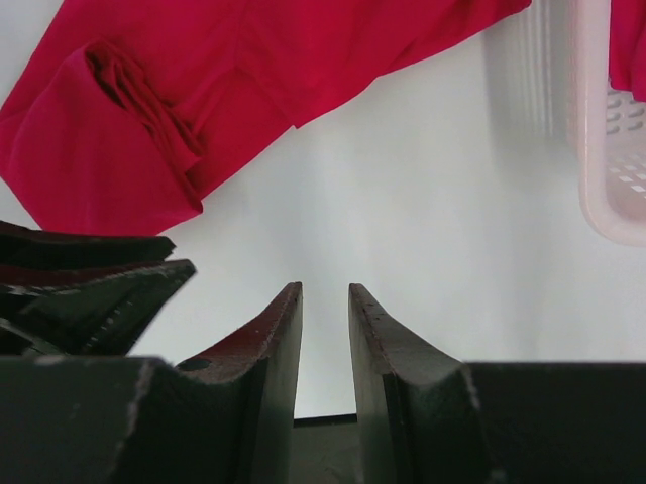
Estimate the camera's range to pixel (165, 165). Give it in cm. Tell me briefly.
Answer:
31.0 cm.
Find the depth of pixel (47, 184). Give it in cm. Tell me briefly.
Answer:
34.3 cm.
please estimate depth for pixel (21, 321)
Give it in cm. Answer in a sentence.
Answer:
I'd say 18.9 cm.
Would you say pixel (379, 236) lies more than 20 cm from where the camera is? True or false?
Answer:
True
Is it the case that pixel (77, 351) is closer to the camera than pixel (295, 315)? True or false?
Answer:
False
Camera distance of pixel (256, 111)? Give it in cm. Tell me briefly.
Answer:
Approximately 30.6 cm.
